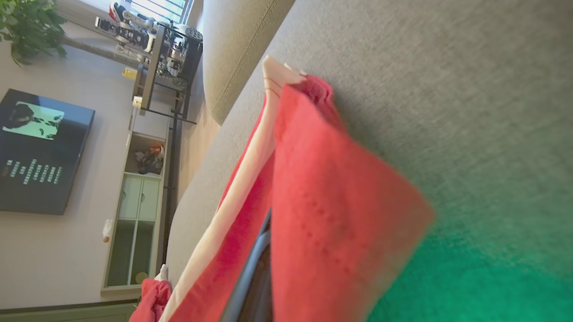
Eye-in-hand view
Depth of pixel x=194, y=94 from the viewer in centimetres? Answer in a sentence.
I'd say 236 cm.
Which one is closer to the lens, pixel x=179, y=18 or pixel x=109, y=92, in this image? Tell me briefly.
Going with pixel x=109, y=92.
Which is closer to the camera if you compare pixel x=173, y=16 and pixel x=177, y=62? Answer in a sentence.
Pixel x=177, y=62 is the nearer one.
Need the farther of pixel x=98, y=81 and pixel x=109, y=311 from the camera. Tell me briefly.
Farther: pixel x=98, y=81
